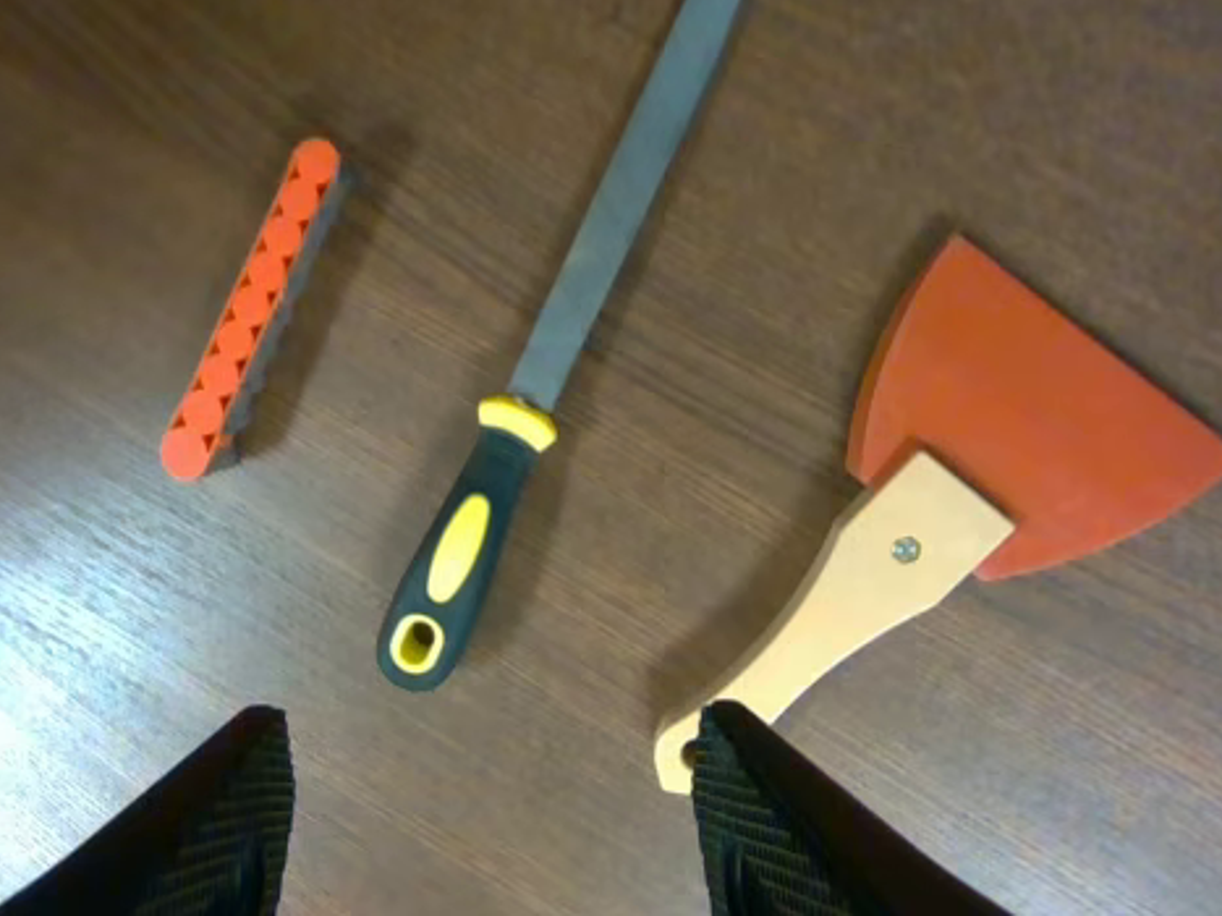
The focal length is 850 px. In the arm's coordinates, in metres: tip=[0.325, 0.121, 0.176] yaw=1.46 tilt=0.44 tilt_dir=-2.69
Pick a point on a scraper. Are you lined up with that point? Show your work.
Scraper: at (969, 501)
Where the gripper would land: (636, 504)
Offset right in the image ≈ 0.095 m
Offset up in the image ≈ 0.007 m
Image right, in the arm's axes = (cos(yaw), sin(yaw)) = (cos(1.46), sin(1.46)) = (0.111, 0.994)
Image up, in the arm's axes = (-sin(yaw), cos(yaw)) = (-0.994, 0.111)
Move = offset right * image right + offset up * image up = 0.095 * (0.111, 0.994) + 0.007 * (-0.994, 0.111) = (0.004, 0.095) m
Goal = tip + move = (0.325, 0.121) + (0.004, 0.095) = (0.329, 0.216) m
Distance to move = sqrt(0.004^2 + 0.095^2) = 0.095 m
Lined up (within 0.02 m)? 0.095 >= 0.02, so no
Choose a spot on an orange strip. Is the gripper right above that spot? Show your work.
Orange strip: at (255, 310)
Where the gripper would land: (636, 504)
Offset right in the image ≈ -0.123 m
Offset up in the image ≈ 0.062 m
Image right, in the arm's axes = (cos(yaw), sin(yaw)) = (cos(1.46), sin(1.46)) = (0.111, 0.994)
Image up, in the arm's axes = (-sin(yaw), cos(yaw)) = (-0.994, 0.111)
Move = offset right * image right + offset up * image up = -0.123 * (0.111, 0.994) + 0.062 * (-0.994, 0.111) = (-0.075, -0.115) m
Goal = tip + move = (0.325, 0.121) + (-0.075, -0.115) = (0.250, 0.006) m
Distance to move = sqrt((-0.075)^2 + (-0.115)^2) = 0.137 m
Lined up (within 0.02 m)? 0.137 >= 0.02, so no
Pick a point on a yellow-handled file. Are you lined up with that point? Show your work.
Yellow-handled file: at (563, 367)
Where the gripper would land: (636, 504)
Offset right in the image ≈ -0.022 m
Offset up in the image ≈ 0.043 m
Image right, in the arm's axes = (cos(yaw), sin(yaw)) = (cos(1.46), sin(1.46)) = (0.111, 0.994)
Image up, in the arm's axes = (-sin(yaw), cos(yaw)) = (-0.994, 0.111)
Move = offset right * image right + offset up * image up = -0.022 * (0.111, 0.994) + 0.043 * (-0.994, 0.111) = (-0.045, -0.017) m
Goal = tip + move = (0.325, 0.121) + (-0.045, -0.017) = (0.280, 0.104) m
Distance to move = sqrt((-0.045)^2 + (-0.017)^2) = 0.048 m
Lined up (within 0.02 m)? 0.048 >= 0.02, so no
